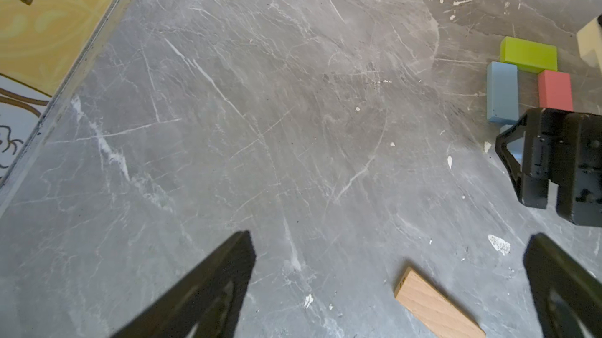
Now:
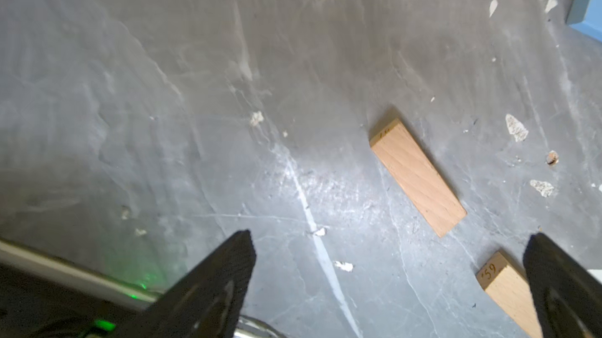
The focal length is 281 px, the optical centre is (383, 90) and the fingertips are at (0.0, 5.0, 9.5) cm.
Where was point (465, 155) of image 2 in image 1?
[470, 280]
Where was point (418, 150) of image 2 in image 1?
[431, 288]
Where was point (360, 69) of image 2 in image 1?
[374, 236]
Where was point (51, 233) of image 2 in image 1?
out of view
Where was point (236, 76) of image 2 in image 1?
[290, 271]
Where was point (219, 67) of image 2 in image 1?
[278, 267]
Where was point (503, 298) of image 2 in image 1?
out of view
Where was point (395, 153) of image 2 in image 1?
[414, 297]
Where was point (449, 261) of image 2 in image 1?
out of view
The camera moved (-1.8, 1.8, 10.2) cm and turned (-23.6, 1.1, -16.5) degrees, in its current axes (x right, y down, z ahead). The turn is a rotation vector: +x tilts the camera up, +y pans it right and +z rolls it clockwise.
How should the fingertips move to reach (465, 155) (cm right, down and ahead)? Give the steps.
Match in image 1: (470, 280)
Lens distortion: small, but non-square pixels can throw off triangulation
Depth by eye ≈ 19.9 cm
Right of the camera ≈ 5.8 cm
Down from the camera ≈ 4.4 cm
From the fingertips = (right, down, depth) − fingertips = (5.8, 4.4, 19.9) − (0.0, 5.0, 9.5) = (5.8, -0.6, 10.4) cm
Between the fingers? no
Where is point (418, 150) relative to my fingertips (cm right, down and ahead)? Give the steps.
Match in image 1: (431, 288)
Lens distortion: small, but non-square pixels can throw off triangulation
Depth by eye ≈ 17.7 cm
Right of the camera ≈ 2.2 cm
Down from the camera ≈ 3.5 cm
From the fingertips = (right, down, depth) − fingertips = (2.2, 3.5, 17.7) − (0.0, 5.0, 9.5) = (2.2, -1.5, 8.2) cm
Between the fingers? no
